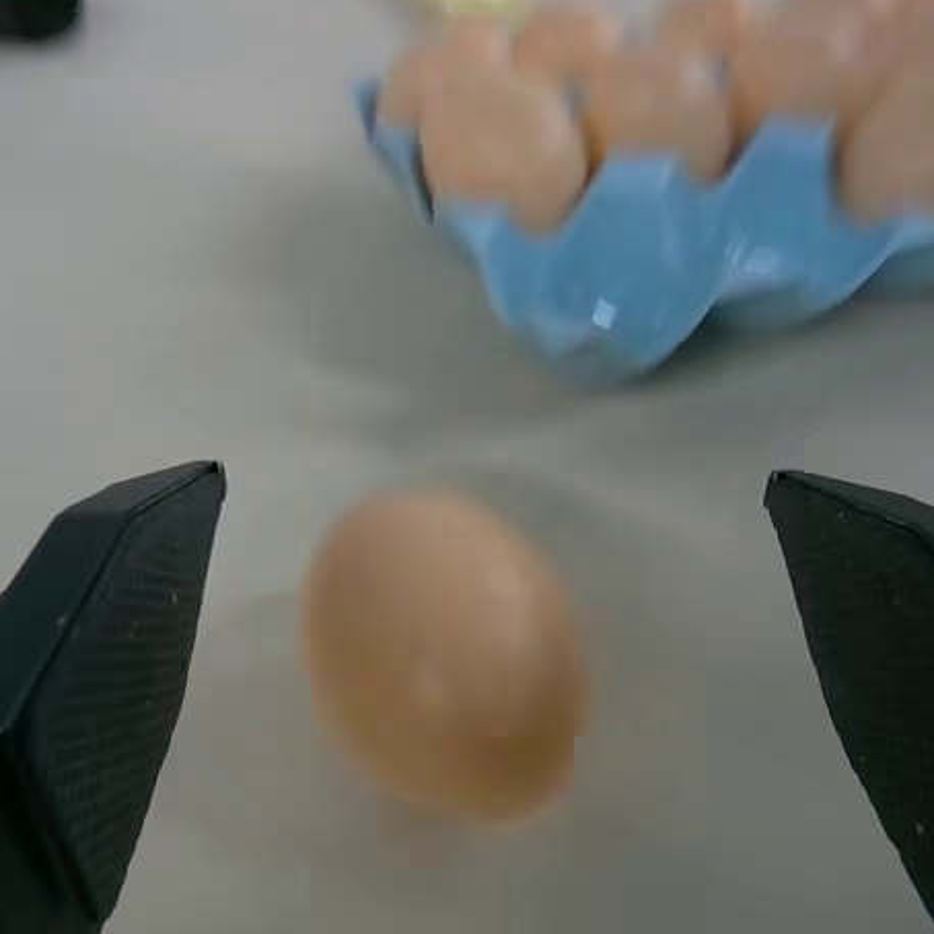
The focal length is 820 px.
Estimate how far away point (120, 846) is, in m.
0.069
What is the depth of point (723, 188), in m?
0.188
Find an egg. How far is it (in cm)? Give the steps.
Position in the image: (498, 132)
Opposite edges: (485, 202), (528, 79)
Size in the image = √((528 - 485)² + (202 - 79)²) = 130 px
True size ≈ 3.4 cm
Depth = focal length · true size / size in the image = 820 · 3.4 / 130 = 21.4 cm
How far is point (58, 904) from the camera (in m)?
0.063
